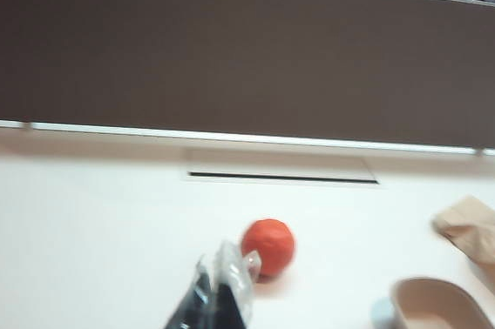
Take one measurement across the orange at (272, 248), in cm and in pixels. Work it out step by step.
True span ≈ 6.7 cm
Opposite edges: (251, 224), (286, 264)
Apparent span = √((286 − 251)² + (264 − 224)²) = 53 px
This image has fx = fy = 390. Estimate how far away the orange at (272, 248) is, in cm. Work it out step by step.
Distance from the camera = focal length × true span / apparent span = 390 × 6.7 / 53 = 49.3 cm
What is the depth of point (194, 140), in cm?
83.2
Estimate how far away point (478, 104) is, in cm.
85.8
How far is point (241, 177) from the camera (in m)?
0.736
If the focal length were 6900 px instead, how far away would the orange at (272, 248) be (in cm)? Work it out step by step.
Distance from the camera = focal length × true span / apparent span = 6900 × 6.7 / 53 = 872.3 cm
